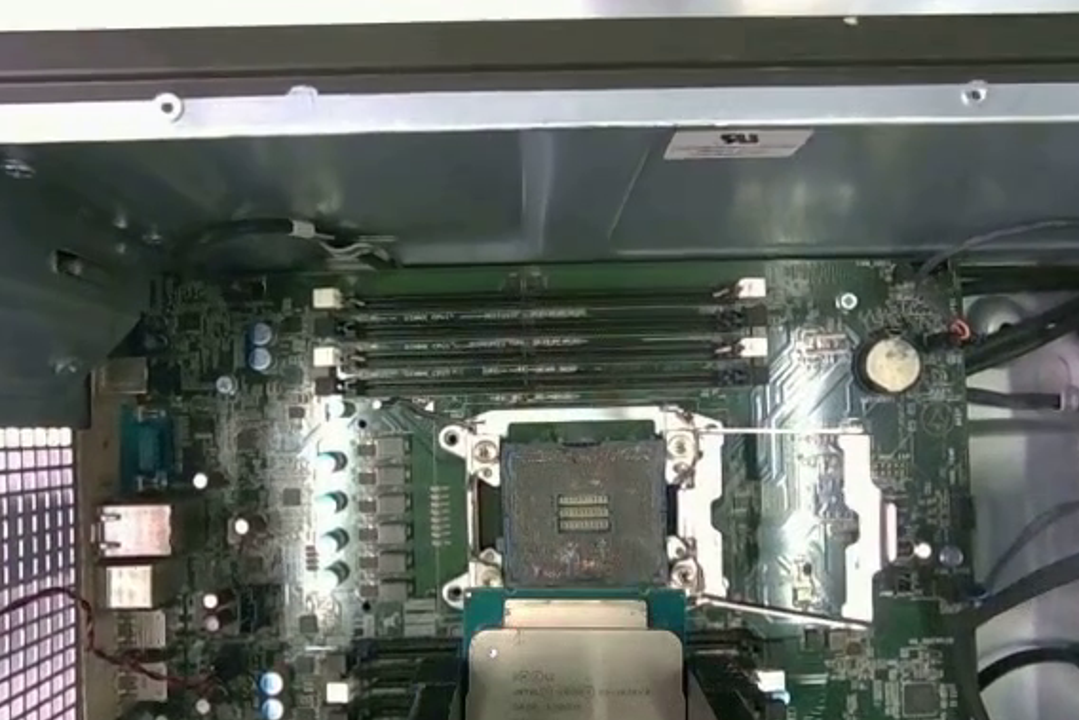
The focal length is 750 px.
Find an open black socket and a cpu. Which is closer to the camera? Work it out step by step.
Open black socket: at (584, 511), depth: about 27.2 cm
Cpu: at (576, 713), depth: about 14.4 cm
Compare the depths: 14.4 < 27.2
Answer: cpu
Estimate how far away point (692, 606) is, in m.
0.273
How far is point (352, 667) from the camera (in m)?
0.260
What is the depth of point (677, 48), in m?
0.127
